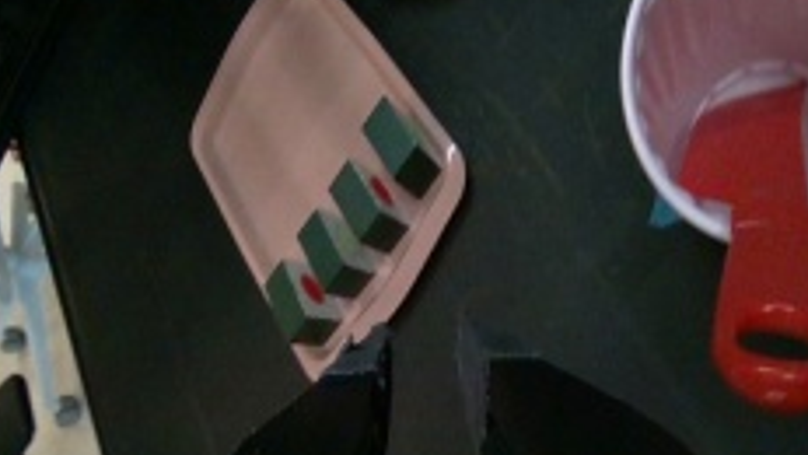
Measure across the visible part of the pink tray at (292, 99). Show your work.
True size ≈ 16.4 cm
Opposite edges: (227, 221), (406, 86)
Size in the image = √((406 - 227)² + (221 - 86)²) = 224 px
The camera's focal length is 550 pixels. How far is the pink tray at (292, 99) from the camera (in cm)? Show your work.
Depth = focal length × true size / size in the image = 550 × 16.4 / 224 = 40.3 cm
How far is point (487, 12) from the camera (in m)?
0.34
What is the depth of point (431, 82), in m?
0.36
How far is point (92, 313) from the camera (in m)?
0.52
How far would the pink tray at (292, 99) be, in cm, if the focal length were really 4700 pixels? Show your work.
Depth = focal length × true size / size in the image = 4700 × 16.4 / 224 = 344.1 cm
